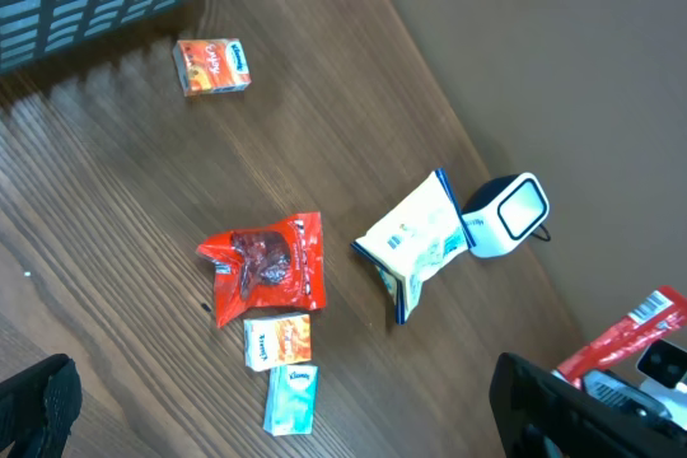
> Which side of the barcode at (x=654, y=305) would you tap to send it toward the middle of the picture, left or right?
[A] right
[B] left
[A] right
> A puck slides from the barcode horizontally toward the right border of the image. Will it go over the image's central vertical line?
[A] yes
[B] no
[B] no
